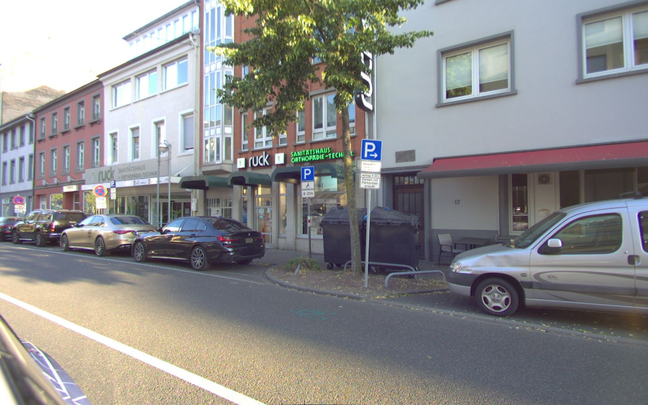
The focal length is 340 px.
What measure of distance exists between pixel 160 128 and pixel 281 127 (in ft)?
45.2

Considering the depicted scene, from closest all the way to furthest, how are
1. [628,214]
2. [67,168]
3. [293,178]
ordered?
[628,214] < [293,178] < [67,168]

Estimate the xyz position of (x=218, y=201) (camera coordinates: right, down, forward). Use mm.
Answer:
(-4937, 25, 16545)

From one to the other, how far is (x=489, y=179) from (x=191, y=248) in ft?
27.3

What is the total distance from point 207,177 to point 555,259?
480 inches

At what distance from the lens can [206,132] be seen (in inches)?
602

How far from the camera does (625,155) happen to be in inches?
254

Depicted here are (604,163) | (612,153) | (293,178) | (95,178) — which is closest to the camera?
(604,163)

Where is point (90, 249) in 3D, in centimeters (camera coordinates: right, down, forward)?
(-840, 173, 1240)

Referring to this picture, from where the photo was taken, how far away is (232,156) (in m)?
14.8

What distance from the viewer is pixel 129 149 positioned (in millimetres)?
19818

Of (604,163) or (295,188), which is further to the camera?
(295,188)

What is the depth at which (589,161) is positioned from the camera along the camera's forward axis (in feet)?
21.4

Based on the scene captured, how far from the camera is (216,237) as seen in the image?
28.3ft

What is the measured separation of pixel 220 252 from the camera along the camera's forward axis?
8.48 meters

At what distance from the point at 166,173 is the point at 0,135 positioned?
30396 millimetres

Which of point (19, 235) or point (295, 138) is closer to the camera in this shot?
point (295, 138)

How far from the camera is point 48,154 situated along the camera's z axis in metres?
26.5

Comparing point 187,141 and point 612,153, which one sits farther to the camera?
point 187,141

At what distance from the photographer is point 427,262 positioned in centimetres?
997

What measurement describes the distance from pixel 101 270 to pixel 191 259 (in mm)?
2330

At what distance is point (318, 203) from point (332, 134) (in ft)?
25.3

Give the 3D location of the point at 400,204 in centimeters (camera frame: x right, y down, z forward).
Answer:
(264, 11, 1093)
